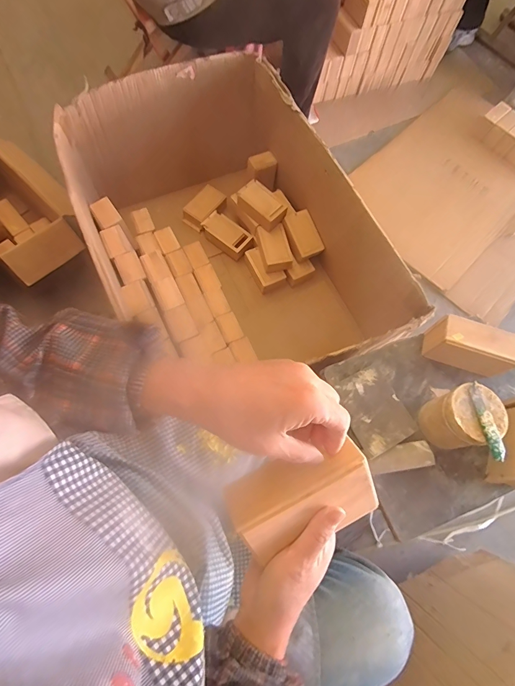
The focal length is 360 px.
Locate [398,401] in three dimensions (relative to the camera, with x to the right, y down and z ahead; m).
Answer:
(0.223, 0.093, 0.573)

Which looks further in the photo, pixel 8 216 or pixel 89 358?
pixel 8 216

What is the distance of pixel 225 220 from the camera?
1122 mm

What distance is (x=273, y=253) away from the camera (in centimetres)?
102.8

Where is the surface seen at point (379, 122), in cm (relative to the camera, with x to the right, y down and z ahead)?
(51.1, -92.4, 151.8)

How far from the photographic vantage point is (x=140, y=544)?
9.51 inches

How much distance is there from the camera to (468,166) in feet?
4.22

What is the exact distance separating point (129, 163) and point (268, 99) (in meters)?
0.44

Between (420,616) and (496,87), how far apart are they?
6.120 feet

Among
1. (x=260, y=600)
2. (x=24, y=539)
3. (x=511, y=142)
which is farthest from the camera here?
(x=511, y=142)

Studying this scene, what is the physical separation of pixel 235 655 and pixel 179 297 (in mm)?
609

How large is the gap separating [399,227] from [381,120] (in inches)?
26.27

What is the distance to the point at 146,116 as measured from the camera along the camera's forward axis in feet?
3.21

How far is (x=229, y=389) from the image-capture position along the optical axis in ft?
0.89

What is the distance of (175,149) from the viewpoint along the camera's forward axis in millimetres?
1112

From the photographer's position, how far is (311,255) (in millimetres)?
1035

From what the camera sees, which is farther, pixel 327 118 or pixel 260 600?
pixel 327 118

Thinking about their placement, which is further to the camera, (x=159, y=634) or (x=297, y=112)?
(x=297, y=112)

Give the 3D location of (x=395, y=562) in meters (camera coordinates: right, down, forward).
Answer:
(0.307, 0.487, 0.805)

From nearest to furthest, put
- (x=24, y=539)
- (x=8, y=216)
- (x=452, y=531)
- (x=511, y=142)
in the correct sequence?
(x=24, y=539)
(x=452, y=531)
(x=8, y=216)
(x=511, y=142)

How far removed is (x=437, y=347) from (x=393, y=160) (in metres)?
0.98

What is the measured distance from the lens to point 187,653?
0.755 feet

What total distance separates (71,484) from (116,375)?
0.08m
